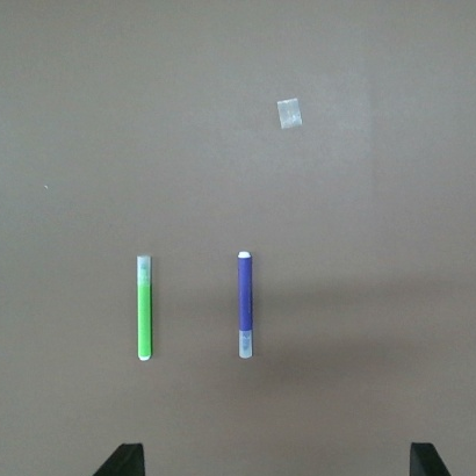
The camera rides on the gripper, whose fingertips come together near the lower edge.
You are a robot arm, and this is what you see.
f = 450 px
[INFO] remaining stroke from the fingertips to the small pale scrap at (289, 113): 37 centimetres
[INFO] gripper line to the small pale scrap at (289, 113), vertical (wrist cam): 23 centimetres up
